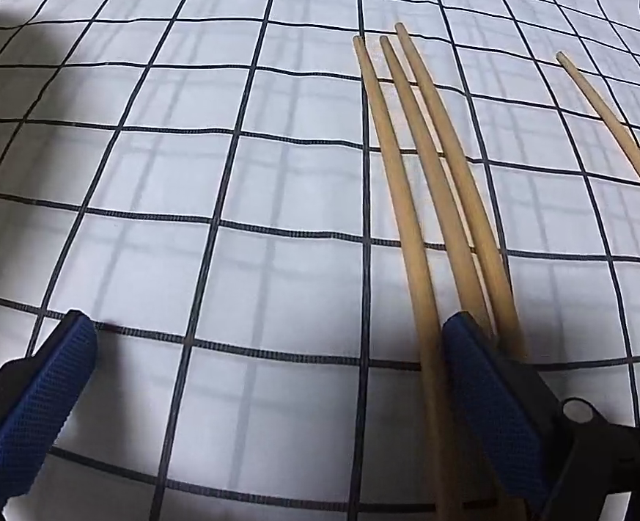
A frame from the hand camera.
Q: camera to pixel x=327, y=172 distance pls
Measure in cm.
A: 15.0 centimeters.
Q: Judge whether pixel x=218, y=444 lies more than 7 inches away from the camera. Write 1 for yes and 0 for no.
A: 0
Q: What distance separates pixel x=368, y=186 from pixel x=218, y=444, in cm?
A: 9.3 centimeters.
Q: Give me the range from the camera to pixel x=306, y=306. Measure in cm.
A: 12.6 centimeters.
